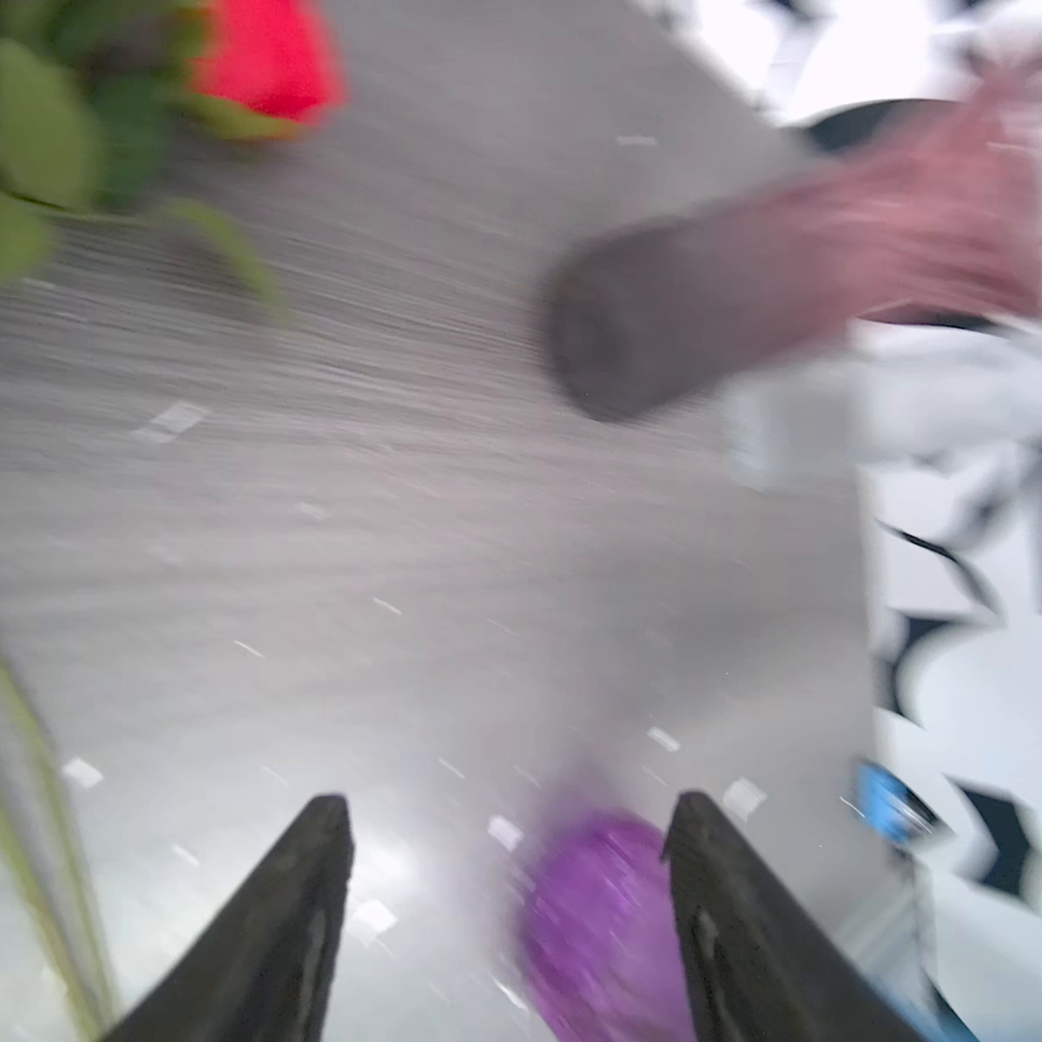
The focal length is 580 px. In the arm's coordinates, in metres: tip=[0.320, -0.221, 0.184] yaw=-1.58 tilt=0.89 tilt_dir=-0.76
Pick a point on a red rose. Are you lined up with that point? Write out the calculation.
Red rose: pixel (267, 60)
Going straight down, the gripper lands at: (221, 693)
Gap right in the image ~ -0.009 m, after correcting for the viewing angle (in raw pixels, the point is right of the landing spot)
Gap up in the image ~ 0.214 m
Image right, in the arm's axes = (cos(yaw), sin(yaw)) = (cos(-1.58), sin(-1.58)) = (-0.009, -1.000)
Image up, in the arm's axes = (-sin(yaw), cos(yaw)) = (1.000, -0.009)
Move = gap right * image right + gap up * image up = -0.009 * (-0.009, -1.000) + 0.214 * (1.000, -0.009) = (0.214, 0.007) m
Goal = tip + move = (0.320, -0.221) + (0.214, 0.007) = (0.534, -0.214) m
Length of the move = sqrt(0.214**2 + 0.007**2) = 0.214 m
Lined up (within 0.02 m)? 0.214 >= 0.02, so no
